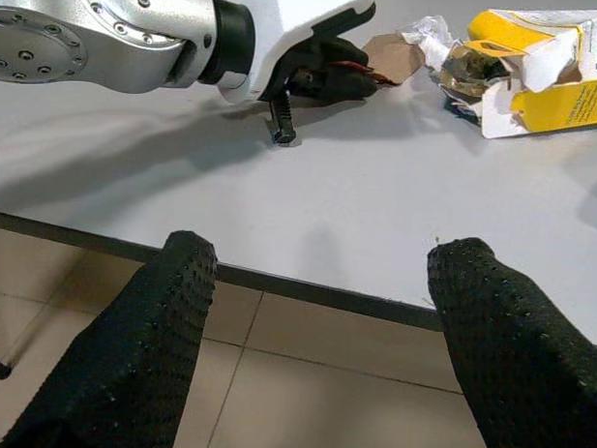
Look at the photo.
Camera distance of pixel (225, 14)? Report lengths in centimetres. 20.2
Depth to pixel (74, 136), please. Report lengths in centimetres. 27.0
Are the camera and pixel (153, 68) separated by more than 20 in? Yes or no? no
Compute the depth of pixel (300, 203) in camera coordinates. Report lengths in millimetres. 217
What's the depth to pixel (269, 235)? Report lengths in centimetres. 20.2
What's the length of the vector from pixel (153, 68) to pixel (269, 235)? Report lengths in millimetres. 103
